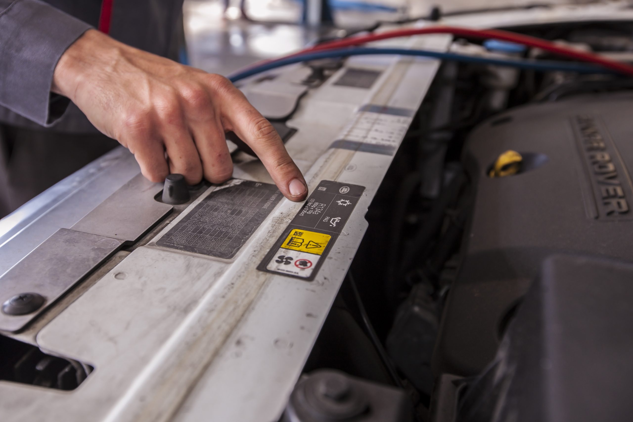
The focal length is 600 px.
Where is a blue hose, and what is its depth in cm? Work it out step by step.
Location: (428, 54)
Edges: (232, 76), (611, 73)
Size in the image = √((611 - 232)² + (76 - 73)²) = 379 px
Physical size ≈ 39.1 cm
Distance = focal length · physical size / size in the image = 600 · 39.1 / 379 = 61.9 cm
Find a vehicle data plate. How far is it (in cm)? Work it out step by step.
Location: (223, 219)
Edges: (157, 245), (278, 190)
Size in the image = √((278 - 157)² + (245 - 190)²) = 133 px
Physical size ≈ 8.3 cm
Distance = focal length · physical size / size in the image = 600 · 8.3 / 133 = 37.4 cm
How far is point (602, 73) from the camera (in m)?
0.686
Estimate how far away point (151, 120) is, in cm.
40.2
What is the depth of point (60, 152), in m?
0.603
